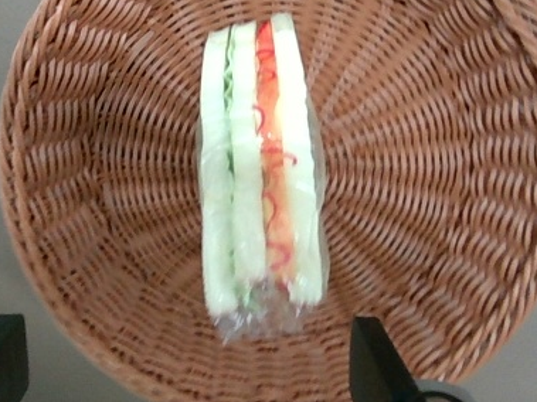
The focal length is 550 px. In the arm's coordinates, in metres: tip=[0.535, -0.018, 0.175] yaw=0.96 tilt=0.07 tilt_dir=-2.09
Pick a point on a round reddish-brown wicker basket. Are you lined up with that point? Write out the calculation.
Round reddish-brown wicker basket: pixel (442, 84)
Going straight down, the gripper lands at: (211, 257)
Gap right in the image ≈ 0.118 m
Gap up in the image ≈ 0.062 m
Image right, in the arm's axes = (cos(yaw), sin(yaw)) = (cos(0.96), sin(0.96)) = (0.574, 0.819)
Image up, in the arm's axes = (-sin(yaw), cos(yaw)) = (-0.819, 0.574)
Move = gap right · image right + gap up · image up = 0.118 · (0.574, 0.819) + 0.062 · (-0.819, 0.574) = (0.017, 0.132) m
New position = tip + move = (0.535, -0.018) + (0.017, 0.132) = (0.552, 0.114) m
Length of the move = √(0.017² + 0.132²) = 0.133 m
Lined up (within 0.02 m)? 0.133 ≥ 0.02, so no
